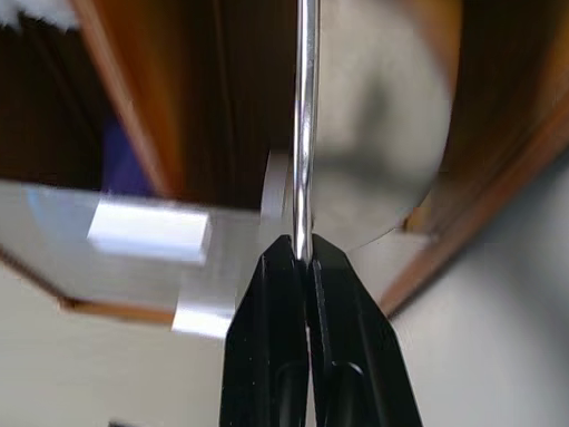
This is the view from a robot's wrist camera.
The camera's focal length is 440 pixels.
Along the camera's viewing axis, the point at (401, 409) is 2.6 inches out.
The point at (115, 7) lies at roughly 6.5 inches from the camera.
The point at (378, 309) is at a depth of 3.2 inches.
A string stretched from the point at (401, 409) to the point at (264, 358) would measure 0.9 inches.
The depth of the point at (264, 358) is 2.8 inches.
